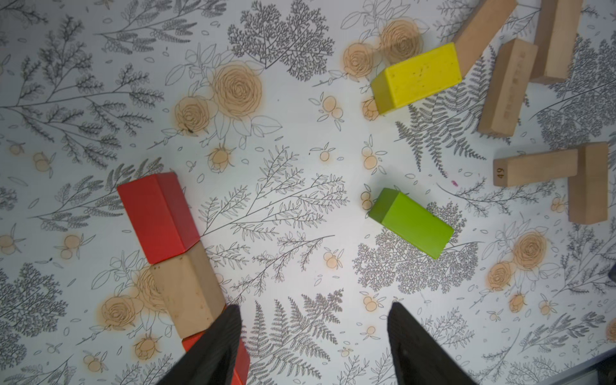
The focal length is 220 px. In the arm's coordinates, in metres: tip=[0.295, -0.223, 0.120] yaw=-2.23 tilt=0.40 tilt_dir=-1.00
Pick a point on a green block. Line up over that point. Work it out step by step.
Green block: at (412, 223)
Where the gripper would land: (295, 238)
Error right in the picture: about 0.094 m
Error up in the picture: about 0.017 m
Picture right, in the arm's axes = (cos(yaw), sin(yaw)) = (cos(-2.23), sin(-2.23)) = (-0.612, -0.790)
Picture up, in the arm's axes = (-sin(yaw), cos(yaw)) = (0.790, -0.612)
Move = error right * picture right + error up * picture up = 0.094 * (-0.612, -0.790) + 0.017 * (0.790, -0.612) = (-0.044, -0.085) m
New position = tip + move = (0.295, -0.223) + (-0.044, -0.085) = (0.251, -0.308) m
Distance to move = sqrt((-0.044)^2 + (-0.085)^2) = 0.096 m
Lined up before the move (within 0.02 m)? 0.096 >= 0.02, so no
